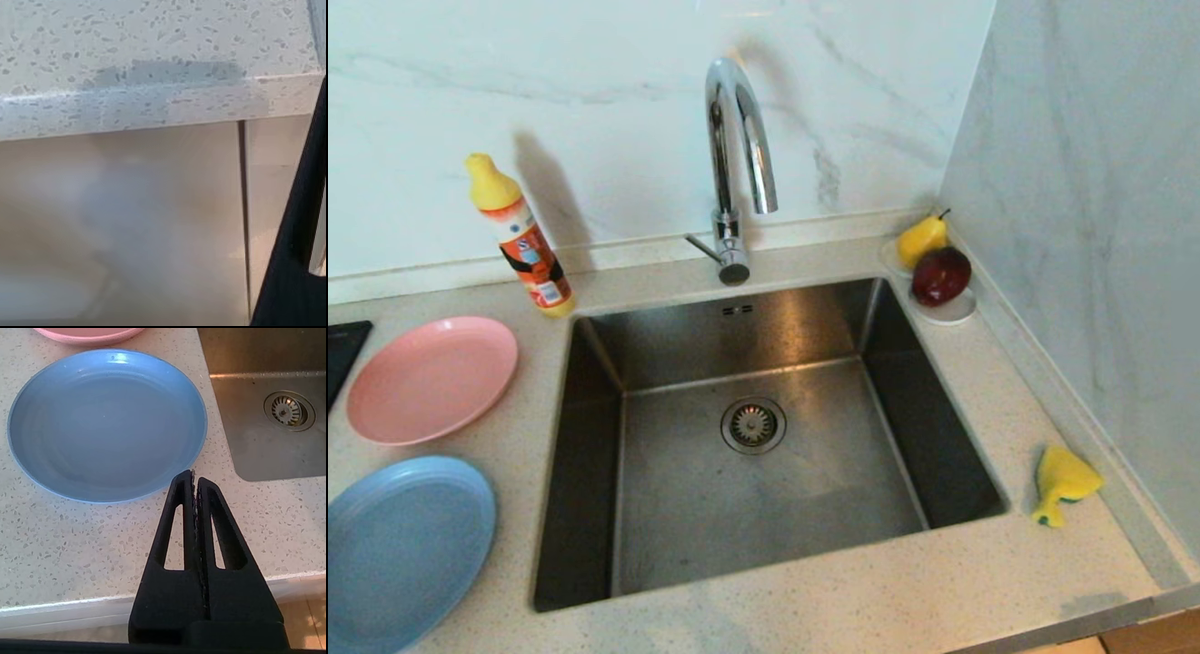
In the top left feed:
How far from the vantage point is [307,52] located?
1.128 feet

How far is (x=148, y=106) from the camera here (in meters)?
0.354

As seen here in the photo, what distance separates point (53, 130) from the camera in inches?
14.51

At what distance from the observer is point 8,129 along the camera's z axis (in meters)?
0.369

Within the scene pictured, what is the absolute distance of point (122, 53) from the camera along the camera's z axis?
35.3 centimetres

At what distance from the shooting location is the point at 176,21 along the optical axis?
14.07 inches

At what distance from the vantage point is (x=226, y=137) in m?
0.402

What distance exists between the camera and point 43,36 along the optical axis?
36.0cm

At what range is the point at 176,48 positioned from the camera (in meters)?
0.351
